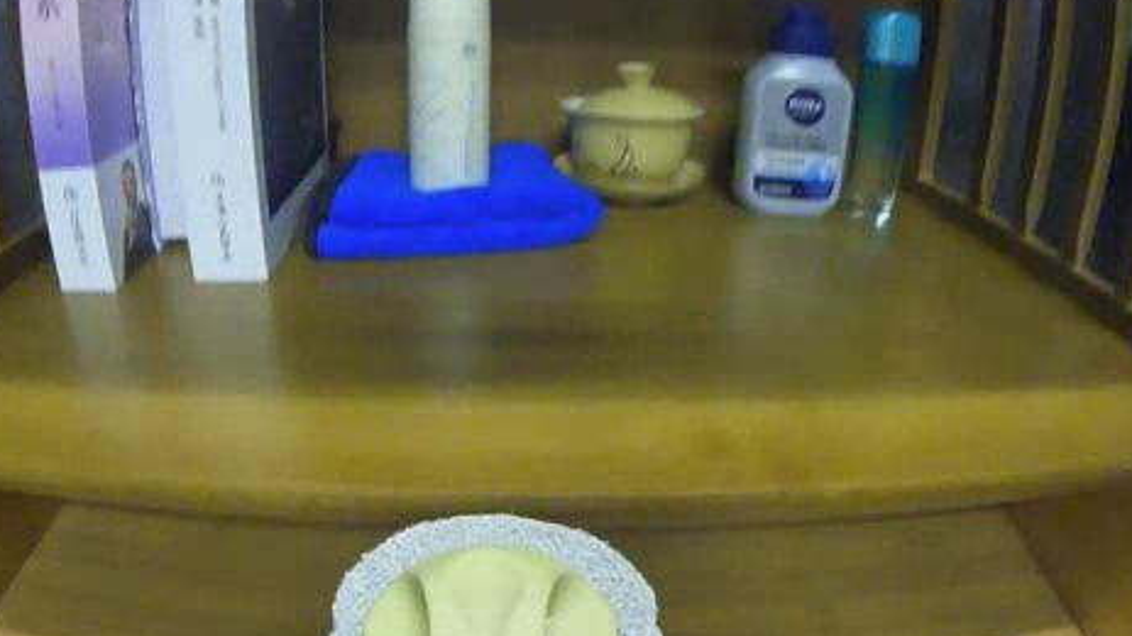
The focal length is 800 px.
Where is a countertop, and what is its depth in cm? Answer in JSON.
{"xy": [614, 377], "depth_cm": 26.1}
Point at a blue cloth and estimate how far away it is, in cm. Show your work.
Position in the image: (455, 204)
Edges: (329, 206), (592, 192)
Apparent size = sqrt((592 - 329)^2 + (206 - 192)^2) = 263 px
Real size ≈ 12.3 cm
Distance = focal length * real size / apparent size = 800 * 12.3 / 263 = 37.4 cm
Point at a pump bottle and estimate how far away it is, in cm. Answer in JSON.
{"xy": [446, 47], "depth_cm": 37.0}
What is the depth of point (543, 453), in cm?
22.3
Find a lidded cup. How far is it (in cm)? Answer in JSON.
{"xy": [636, 133], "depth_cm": 39.9}
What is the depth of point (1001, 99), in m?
0.370
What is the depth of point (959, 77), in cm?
42.5
